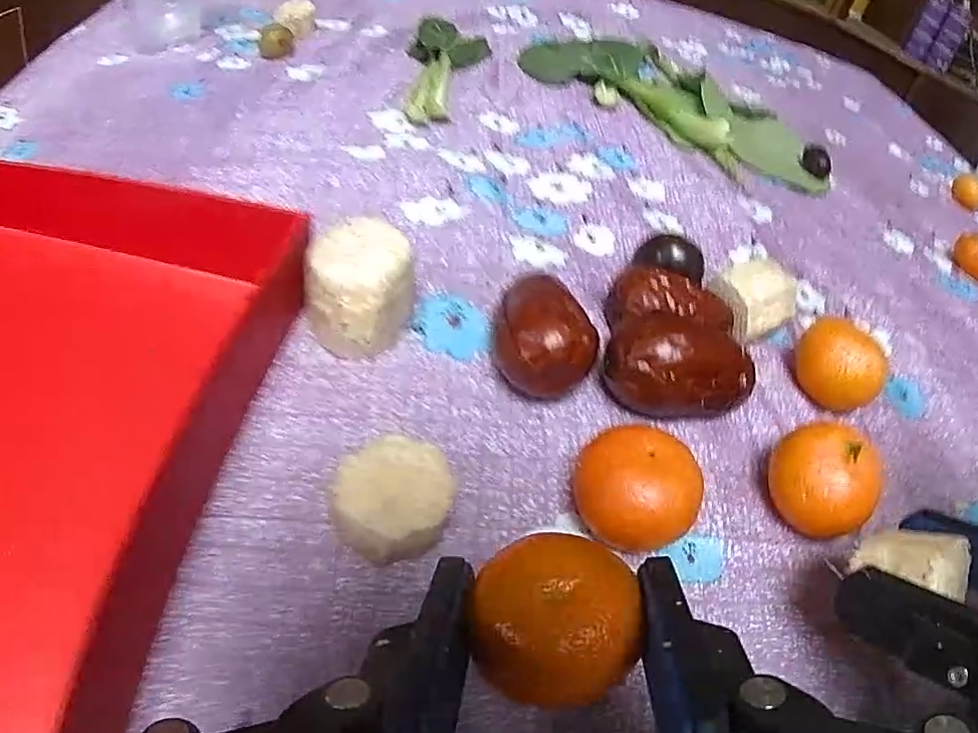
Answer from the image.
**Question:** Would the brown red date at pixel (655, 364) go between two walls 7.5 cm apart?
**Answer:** Yes.

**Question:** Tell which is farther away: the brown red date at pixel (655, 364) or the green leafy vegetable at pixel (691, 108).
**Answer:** The green leafy vegetable.

